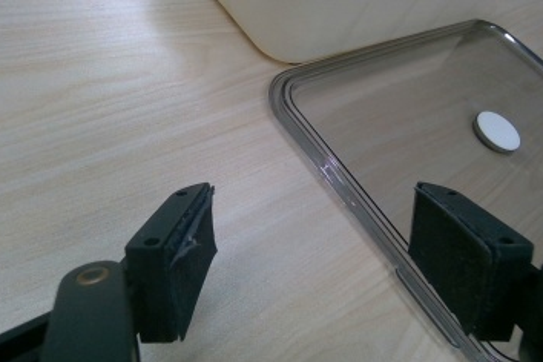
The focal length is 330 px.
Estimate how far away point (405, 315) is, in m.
0.154
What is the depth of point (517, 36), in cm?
36.7
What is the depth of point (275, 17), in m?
0.189
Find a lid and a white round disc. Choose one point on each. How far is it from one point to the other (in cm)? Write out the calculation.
Lid: at (379, 108), depth ≈ 22.5 cm
White round disc: at (496, 131), depth ≈ 24.2 cm
Offset in the image plane ≈ 9.2 cm
Depth offset = 24.2 - 22.5 = 1.7 cm
Straight-line distance = √(offset in the image plane² + depth offset²) = √(9.2² + 1.7²) = 9.4 cm
